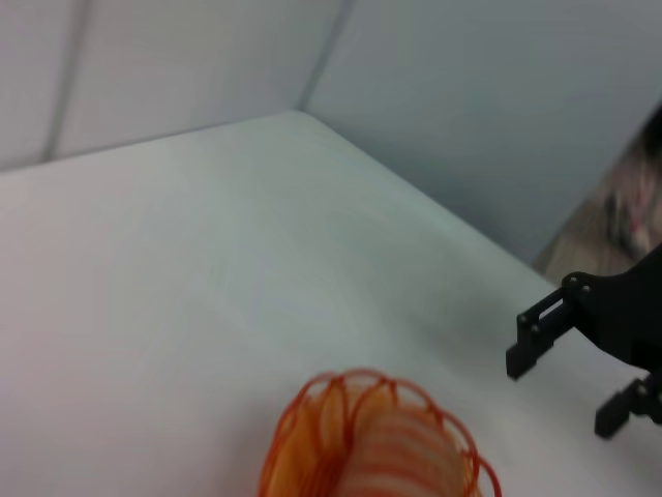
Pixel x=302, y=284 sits 19.6 in from the camera.
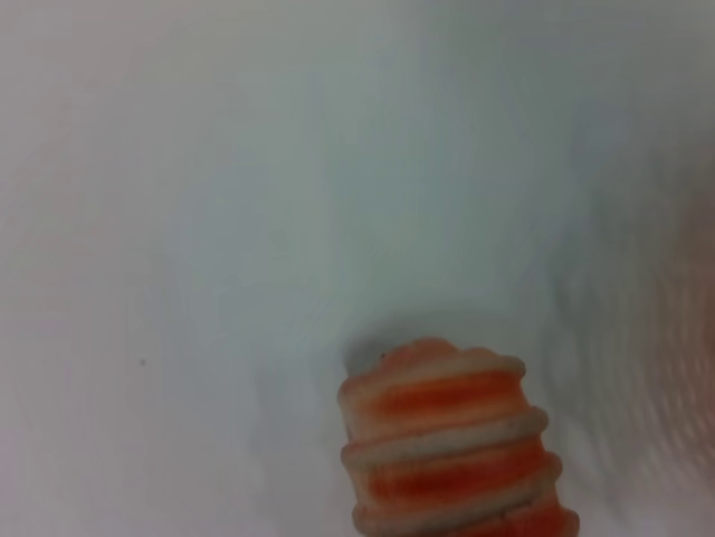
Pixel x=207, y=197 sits 9.7 in from the camera.
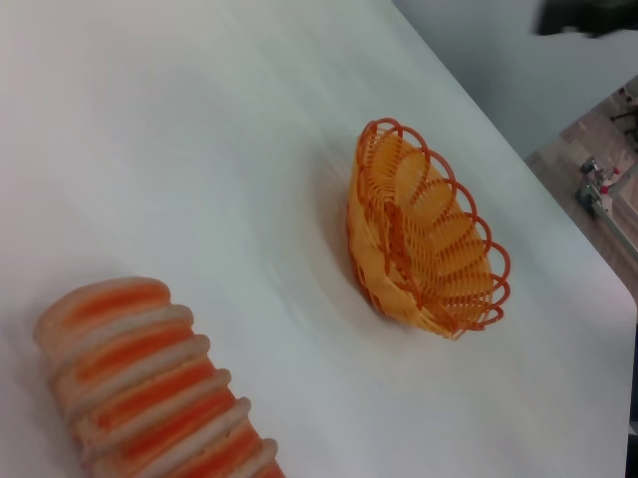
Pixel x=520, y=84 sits 32.2 in from the camera.
